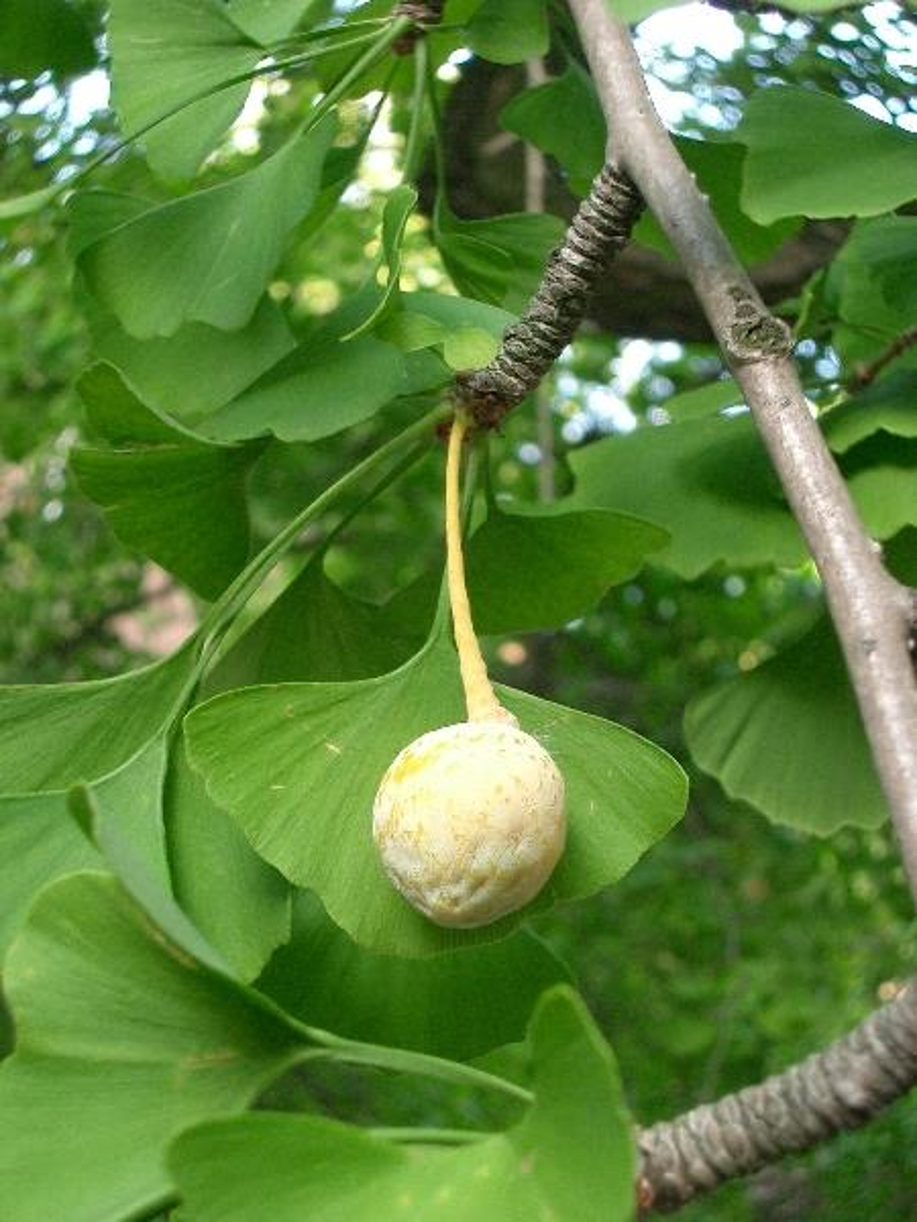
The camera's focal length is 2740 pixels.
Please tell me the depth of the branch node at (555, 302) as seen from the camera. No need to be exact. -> 16 in
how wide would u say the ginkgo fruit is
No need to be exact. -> 1 in
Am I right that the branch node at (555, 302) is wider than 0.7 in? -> no
